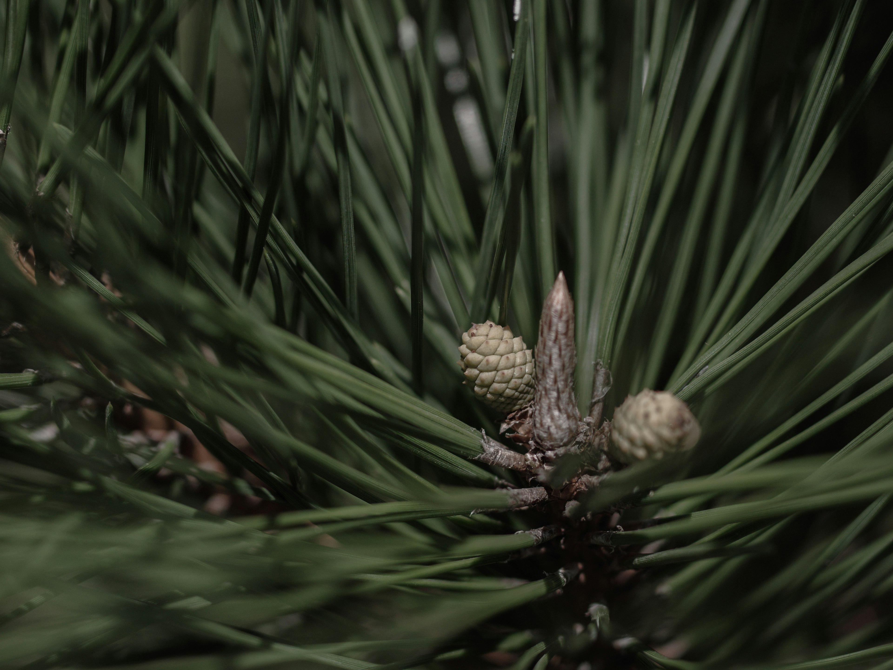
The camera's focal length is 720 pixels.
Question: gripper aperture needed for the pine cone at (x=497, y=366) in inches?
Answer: 0.5 in.

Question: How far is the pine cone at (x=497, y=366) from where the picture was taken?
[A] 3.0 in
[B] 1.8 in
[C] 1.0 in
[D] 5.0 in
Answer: D

